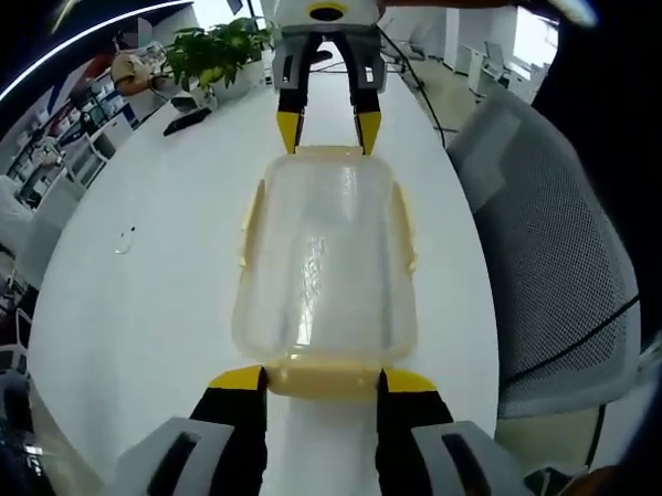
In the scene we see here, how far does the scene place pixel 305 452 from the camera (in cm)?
15.8

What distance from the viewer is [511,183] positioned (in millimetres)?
262

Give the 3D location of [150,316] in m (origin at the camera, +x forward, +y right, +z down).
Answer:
(0.240, -0.246, 0.090)

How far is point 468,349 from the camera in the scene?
200 millimetres

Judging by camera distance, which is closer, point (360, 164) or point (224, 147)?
point (360, 164)

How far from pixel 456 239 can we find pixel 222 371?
0.320 metres

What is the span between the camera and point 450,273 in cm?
24.8

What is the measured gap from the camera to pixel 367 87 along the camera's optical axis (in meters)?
0.163

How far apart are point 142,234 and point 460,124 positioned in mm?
2674

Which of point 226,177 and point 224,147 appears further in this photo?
point 224,147

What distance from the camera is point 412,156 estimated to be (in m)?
0.365

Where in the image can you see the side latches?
(250, 220)

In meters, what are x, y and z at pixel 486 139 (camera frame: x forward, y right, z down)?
(0.301, 0.265, -0.187)

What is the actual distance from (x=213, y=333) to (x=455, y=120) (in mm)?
2713

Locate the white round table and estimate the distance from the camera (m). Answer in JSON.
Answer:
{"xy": [139, 308], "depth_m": 0.247}

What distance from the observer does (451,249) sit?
0.265 m

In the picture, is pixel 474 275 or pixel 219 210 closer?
pixel 474 275

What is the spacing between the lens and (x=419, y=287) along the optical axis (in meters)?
0.242

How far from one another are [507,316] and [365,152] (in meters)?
0.249
